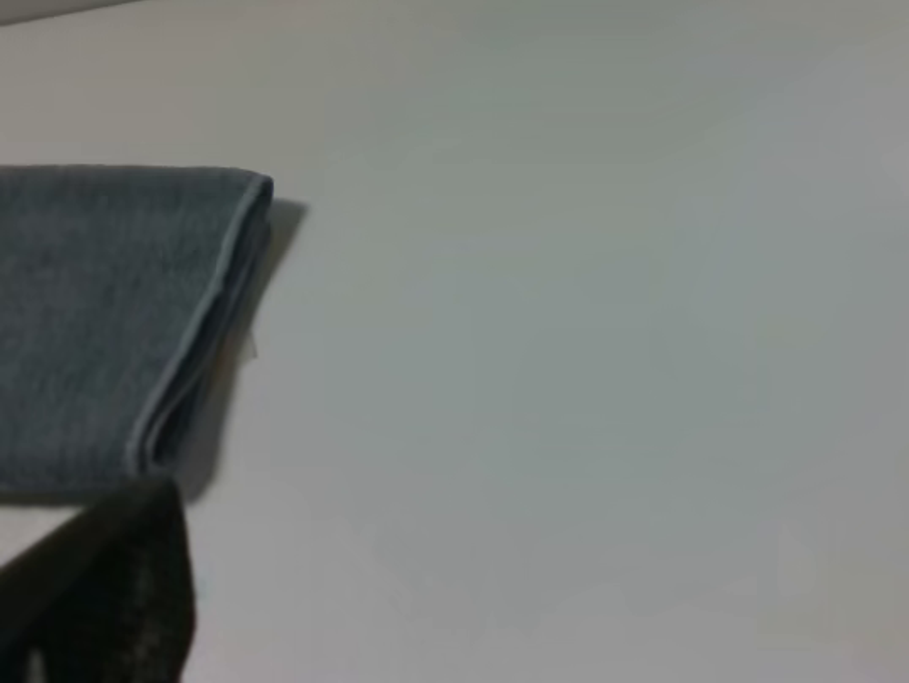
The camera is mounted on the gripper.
The sideways correction needed to align the end effector with the grey terry towel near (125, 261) is 190 millimetres left.
Moving straight along its axis, the tool tip reaches the level of the grey terry towel after 362 millimetres.
